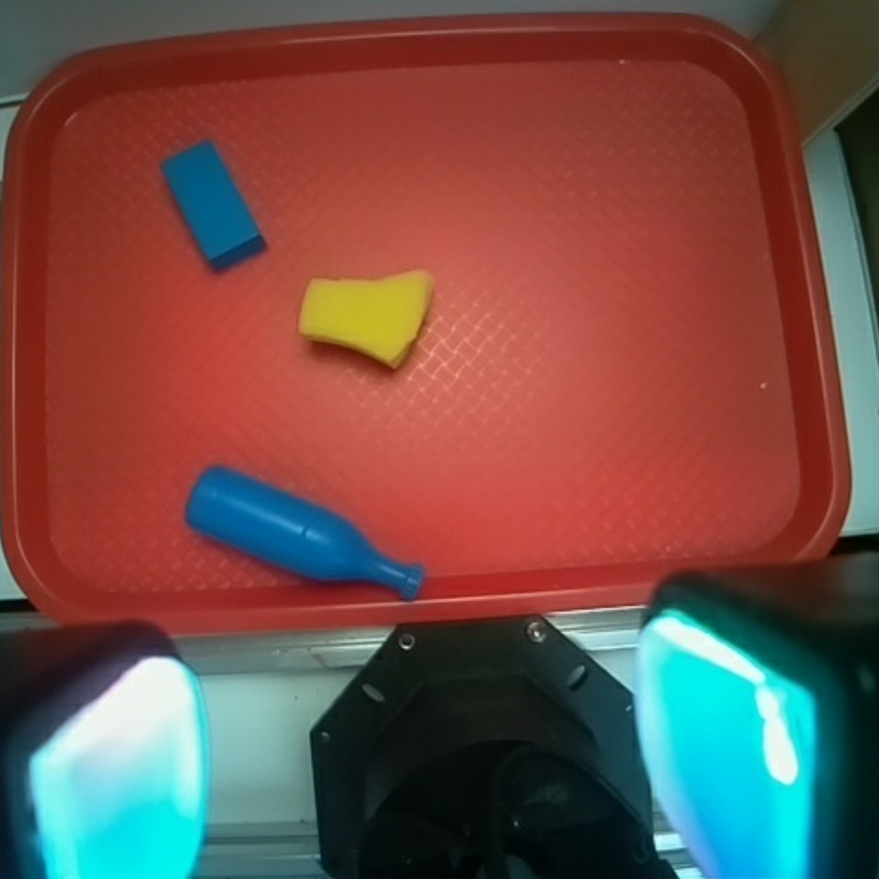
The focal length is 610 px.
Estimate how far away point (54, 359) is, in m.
0.290
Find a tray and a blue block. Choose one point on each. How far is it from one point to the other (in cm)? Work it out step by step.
Tray: pixel (418, 48), depth ≈ 29.5 cm
Blue block: pixel (213, 204), depth ≈ 28.9 cm
Gap in the image plane ≈ 12.9 cm
Depth gap = 29.5 − 28.9 = 0.6 cm
Total distance = √(gap in the image plane² + depth gap²) = √(12.9² + 0.6²) = 12.9 cm
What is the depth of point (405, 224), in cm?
29.6
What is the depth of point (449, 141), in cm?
29.9
